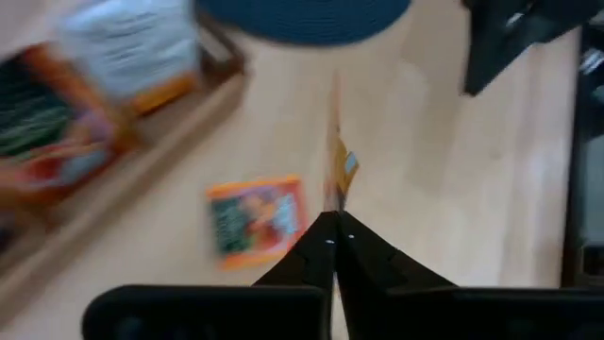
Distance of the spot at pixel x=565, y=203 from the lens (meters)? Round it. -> About 0.38 meters.
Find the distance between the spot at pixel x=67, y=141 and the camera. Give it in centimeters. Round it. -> It's 16 centimeters away.
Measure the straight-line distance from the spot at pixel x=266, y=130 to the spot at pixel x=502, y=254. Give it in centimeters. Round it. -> Close to 28 centimeters.
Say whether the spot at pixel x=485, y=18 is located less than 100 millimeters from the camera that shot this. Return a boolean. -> False
